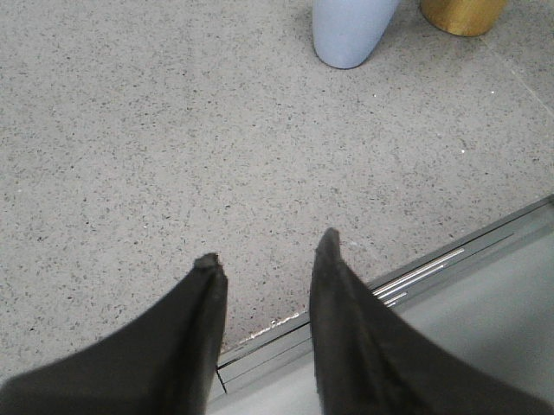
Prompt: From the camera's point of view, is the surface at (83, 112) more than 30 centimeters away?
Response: Yep

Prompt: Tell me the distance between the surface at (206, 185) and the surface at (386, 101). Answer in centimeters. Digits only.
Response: 18.7

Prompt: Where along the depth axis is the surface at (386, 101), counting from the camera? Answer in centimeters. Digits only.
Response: 39.9

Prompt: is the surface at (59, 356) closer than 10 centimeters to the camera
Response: Nope

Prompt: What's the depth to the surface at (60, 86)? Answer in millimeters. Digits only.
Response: 381

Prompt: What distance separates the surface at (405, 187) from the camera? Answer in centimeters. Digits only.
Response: 35.6

